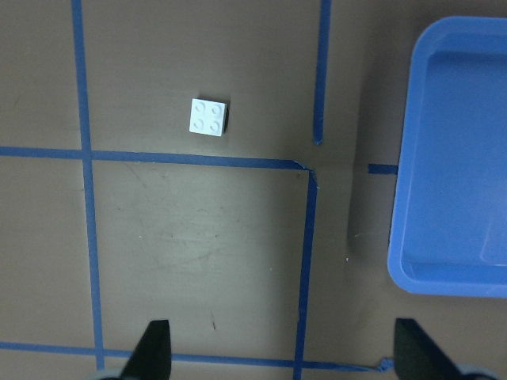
TCP centering move for the block ... 6.0 cm to the left; 11.0 cm up.
forward reach from the fingertips to the block ... 21.6 cm.
